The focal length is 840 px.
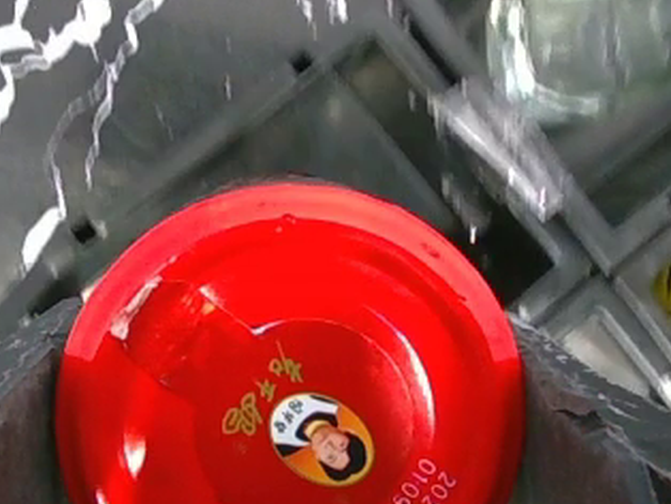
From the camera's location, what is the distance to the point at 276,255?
10.8cm

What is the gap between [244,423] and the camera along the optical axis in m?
0.111

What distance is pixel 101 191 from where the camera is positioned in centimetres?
34.0

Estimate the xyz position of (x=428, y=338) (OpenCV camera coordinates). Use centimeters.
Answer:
(1.2, 1.1, 11.2)

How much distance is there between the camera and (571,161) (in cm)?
36.0

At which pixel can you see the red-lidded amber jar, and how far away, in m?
(287, 404), 0.110 m

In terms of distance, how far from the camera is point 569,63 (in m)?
0.325

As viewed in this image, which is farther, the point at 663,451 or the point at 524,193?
the point at 524,193

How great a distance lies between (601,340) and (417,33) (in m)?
0.120

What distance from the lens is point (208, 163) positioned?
27.3 cm

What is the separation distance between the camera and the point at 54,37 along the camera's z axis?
13.31 inches

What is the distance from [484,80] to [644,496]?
0.692 ft

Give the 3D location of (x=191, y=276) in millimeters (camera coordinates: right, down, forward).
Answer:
(-19, 3, 108)

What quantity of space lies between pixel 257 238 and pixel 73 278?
17.6cm

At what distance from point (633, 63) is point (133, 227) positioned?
0.656 feet

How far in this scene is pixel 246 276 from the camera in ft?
0.355

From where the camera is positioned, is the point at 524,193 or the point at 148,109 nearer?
the point at 524,193

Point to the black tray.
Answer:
[370,103]

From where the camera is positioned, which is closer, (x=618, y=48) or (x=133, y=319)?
(x=133, y=319)
